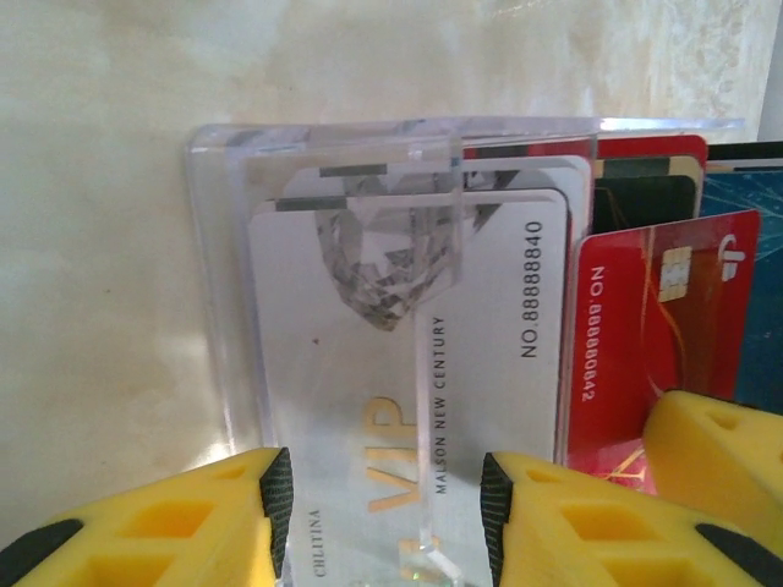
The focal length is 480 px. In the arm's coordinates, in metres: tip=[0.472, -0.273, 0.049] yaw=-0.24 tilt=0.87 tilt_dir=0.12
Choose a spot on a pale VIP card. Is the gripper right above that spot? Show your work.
Pale VIP card: pixel (340, 391)
Where the gripper would land: (373, 466)
Error right in the image ≈ -0.004 m
Error up in the image ≈ 0.016 m
Image right, in the arm's axes = (cos(yaw), sin(yaw)) = (cos(-0.24), sin(-0.24)) = (0.971, -0.238)
Image up, in the arm's axes = (-sin(yaw), cos(yaw)) = (0.238, 0.971)
Move = error right × image right + error up × image up = -0.004 × (0.971, -0.238) + 0.016 × (0.238, 0.971) = (0.000, 0.016) m
New position = tip + move = (0.472, -0.273) + (0.000, 0.016) = (0.472, -0.257) m
Distance to move = √(0.000² + 0.016²) = 0.016 m
Lined up (within 0.02 m)? 0.016 < 0.02, so yes
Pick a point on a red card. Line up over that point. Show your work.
Red card: pixel (664, 287)
Where the gripper would land: (373, 466)
Error right in the image ≈ 0.041 m
Error up in the image ≈ 0.036 m
Image right, in the arm's axes = (cos(yaw), sin(yaw)) = (cos(-0.24), sin(-0.24)) = (0.971, -0.238)
Image up, in the arm's axes = (-sin(yaw), cos(yaw)) = (0.238, 0.971)
Move = error right × image right + error up × image up = 0.041 × (0.971, -0.238) + 0.036 × (0.238, 0.971) = (0.048, 0.025) m
New position = tip + move = (0.472, -0.273) + (0.048, 0.025) = (0.520, -0.248) m
Distance to move = √(0.048² + 0.025²) = 0.054 m
Lined up before moving (within 0.02 m)? 0.054 ≥ 0.02, so no
